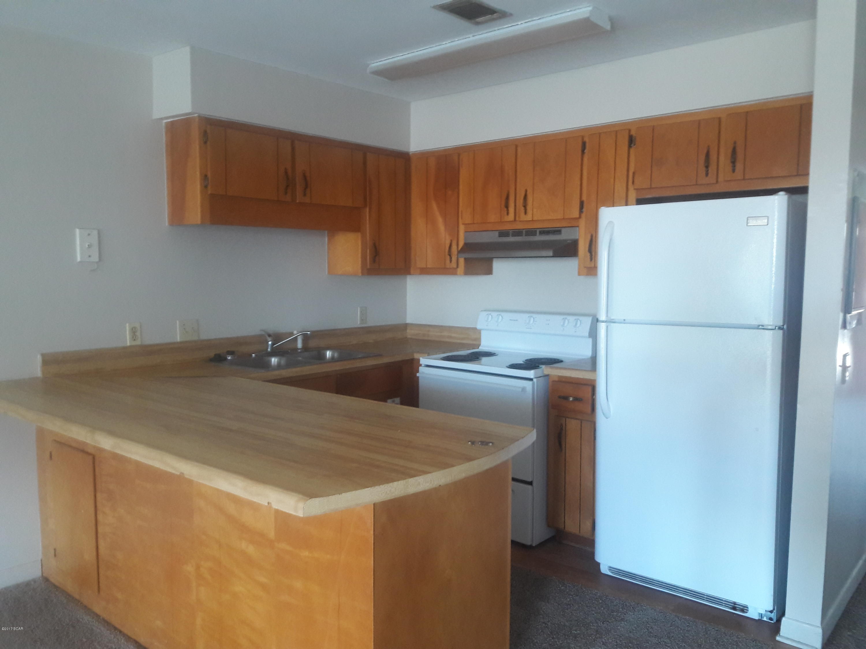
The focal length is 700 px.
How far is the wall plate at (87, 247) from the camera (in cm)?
326.0
